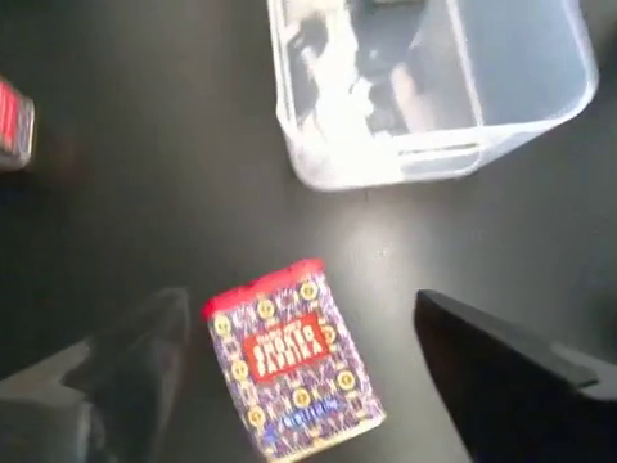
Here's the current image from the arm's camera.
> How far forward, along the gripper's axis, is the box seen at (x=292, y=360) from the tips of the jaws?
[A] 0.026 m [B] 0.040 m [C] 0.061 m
[C] 0.061 m
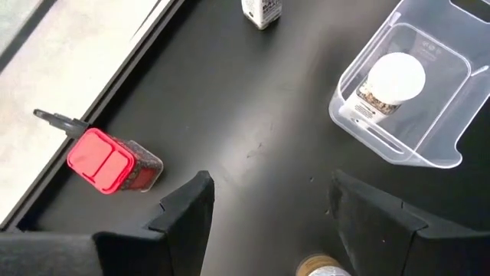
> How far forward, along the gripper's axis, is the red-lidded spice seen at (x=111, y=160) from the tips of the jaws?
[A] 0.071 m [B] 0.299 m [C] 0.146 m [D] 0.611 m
[C] 0.146 m
